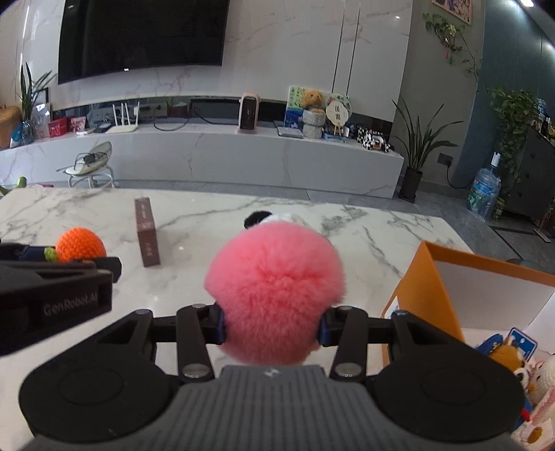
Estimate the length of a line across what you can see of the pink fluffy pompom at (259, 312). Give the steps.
Physical span ≈ 6.6 cm
Edge pixels: (235, 360), (305, 226)
Span in pixels = sqrt((305 - 235)^2 + (360 - 226)^2) = 151 px
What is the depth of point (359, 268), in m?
0.360
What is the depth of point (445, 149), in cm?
175.8
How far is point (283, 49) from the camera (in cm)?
131.3
